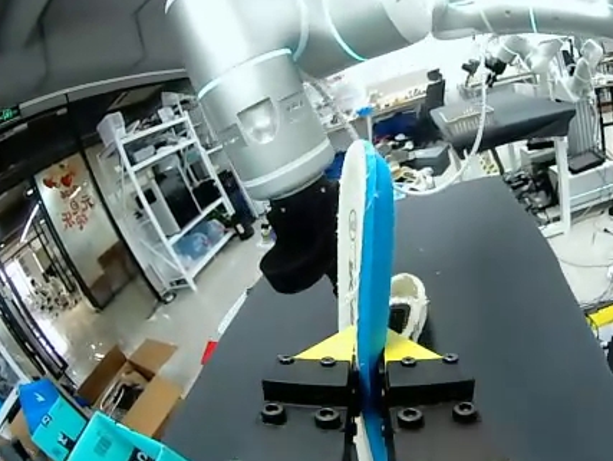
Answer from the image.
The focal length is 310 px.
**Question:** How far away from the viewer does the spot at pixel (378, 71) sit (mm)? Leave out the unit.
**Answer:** 4146

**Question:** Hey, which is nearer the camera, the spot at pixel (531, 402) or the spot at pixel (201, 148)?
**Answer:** spot at pixel (531, 402)

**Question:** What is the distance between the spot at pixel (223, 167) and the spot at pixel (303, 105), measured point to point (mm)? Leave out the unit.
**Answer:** 4053

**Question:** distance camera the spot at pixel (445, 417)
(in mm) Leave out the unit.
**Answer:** 63

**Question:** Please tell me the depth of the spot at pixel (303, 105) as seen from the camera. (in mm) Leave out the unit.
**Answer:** 258

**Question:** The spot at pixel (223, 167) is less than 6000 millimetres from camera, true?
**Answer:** Yes

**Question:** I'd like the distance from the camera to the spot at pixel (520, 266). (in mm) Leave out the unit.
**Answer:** 410

